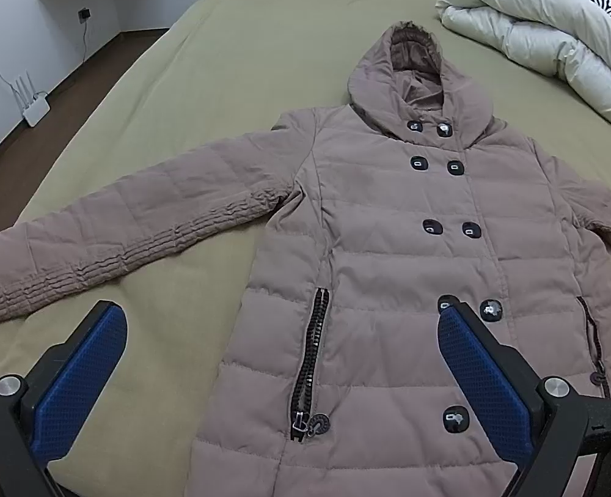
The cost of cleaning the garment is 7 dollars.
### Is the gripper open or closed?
The gripper is open.

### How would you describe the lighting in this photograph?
Even, somewhat dim indoor lighting

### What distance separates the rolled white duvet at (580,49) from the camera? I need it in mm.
Roughly 716 mm.

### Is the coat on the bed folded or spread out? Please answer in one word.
Spread

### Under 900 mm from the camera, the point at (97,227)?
Yep.

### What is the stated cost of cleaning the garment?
The stated cost of cleaning the garment is 7 dollars.

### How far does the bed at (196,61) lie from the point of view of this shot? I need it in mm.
Roughly 767 mm.

